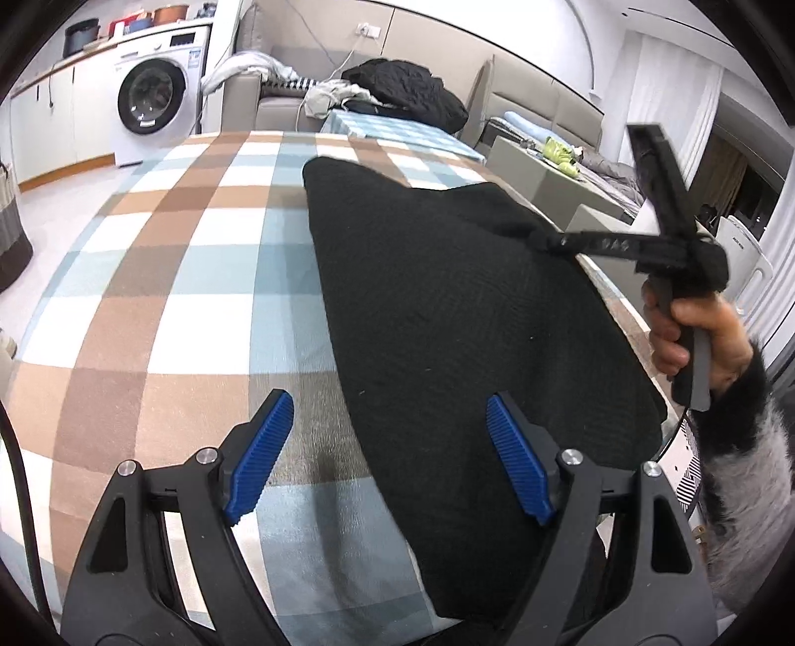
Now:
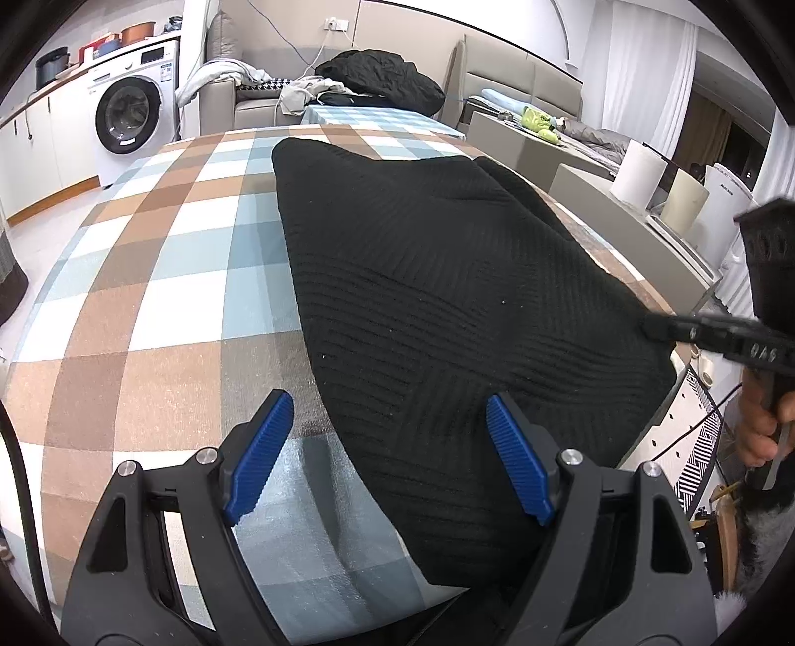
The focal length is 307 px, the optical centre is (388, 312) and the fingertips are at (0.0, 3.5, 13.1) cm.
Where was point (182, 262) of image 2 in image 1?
[204, 278]
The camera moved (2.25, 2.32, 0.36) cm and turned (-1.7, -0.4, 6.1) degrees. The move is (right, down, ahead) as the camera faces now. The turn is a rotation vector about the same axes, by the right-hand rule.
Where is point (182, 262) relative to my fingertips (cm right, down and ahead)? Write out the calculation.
Same point in image 1: (204, 278)
Lens distortion: too large to triangulate
Depth ~ 20.6 cm
Right of the camera ~ -16.8 cm
Down from the camera ~ -4.1 cm
Offset = (right, down, depth) - fingertips = (-16.8, -4.1, 20.6) - (0.0, 3.5, 13.1) = (-16.8, -7.6, 7.5) cm
Between the fingers? no
